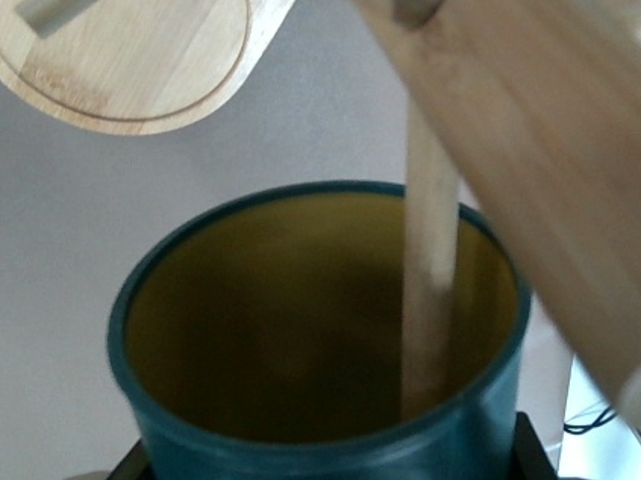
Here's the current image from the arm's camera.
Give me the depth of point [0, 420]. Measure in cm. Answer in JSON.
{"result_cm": 51.2}

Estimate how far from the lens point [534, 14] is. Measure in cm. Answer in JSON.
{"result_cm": 6.4}

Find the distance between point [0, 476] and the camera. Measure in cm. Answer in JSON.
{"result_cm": 57.3}

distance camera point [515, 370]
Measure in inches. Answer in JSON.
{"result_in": 4.0}

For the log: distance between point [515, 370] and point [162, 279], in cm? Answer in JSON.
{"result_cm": 7.5}

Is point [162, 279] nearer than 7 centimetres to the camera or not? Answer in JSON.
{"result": false}

